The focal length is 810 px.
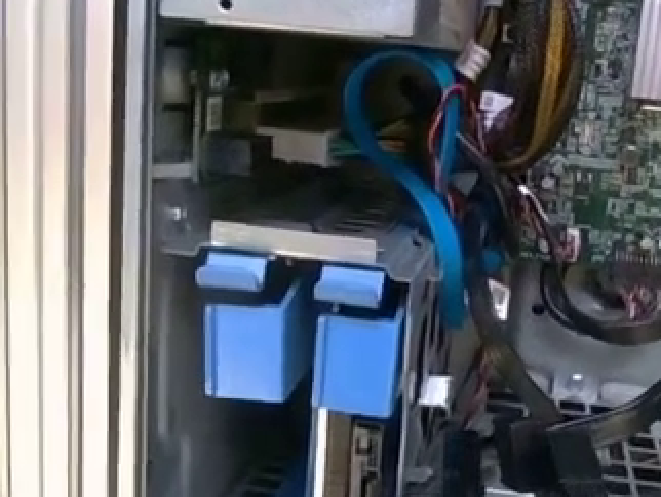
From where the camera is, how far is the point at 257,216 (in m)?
0.223

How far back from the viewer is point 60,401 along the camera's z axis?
16.89 inches

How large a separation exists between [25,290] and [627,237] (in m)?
0.287

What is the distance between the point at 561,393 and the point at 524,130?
14.5 centimetres

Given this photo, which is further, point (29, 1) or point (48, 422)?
point (48, 422)

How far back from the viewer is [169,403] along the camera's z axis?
0.248 meters

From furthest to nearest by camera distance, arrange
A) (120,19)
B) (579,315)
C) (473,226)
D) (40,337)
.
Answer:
(40,337)
(579,315)
(473,226)
(120,19)

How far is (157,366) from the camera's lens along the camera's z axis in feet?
0.775

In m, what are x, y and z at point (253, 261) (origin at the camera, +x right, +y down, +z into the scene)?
(-0.019, 0.003, 0.215)

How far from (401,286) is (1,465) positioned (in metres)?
0.316

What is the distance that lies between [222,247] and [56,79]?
0.216 meters

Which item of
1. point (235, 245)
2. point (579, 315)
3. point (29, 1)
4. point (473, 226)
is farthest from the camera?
point (29, 1)

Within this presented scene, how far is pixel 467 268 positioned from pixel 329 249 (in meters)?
0.057

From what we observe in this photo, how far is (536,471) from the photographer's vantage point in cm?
15.4

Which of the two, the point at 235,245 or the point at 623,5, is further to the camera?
the point at 623,5

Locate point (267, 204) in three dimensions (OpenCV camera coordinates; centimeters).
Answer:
(-1.7, -1.3, 23.7)

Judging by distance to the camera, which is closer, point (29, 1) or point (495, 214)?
point (495, 214)

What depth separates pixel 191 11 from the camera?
19.5cm

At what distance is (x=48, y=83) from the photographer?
39.4cm

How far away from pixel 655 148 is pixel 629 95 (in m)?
0.024

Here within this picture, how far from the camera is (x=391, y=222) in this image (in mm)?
237

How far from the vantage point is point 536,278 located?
341 millimetres

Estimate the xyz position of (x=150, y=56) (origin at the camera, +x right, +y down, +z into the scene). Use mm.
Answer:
(-43, -47, 205)
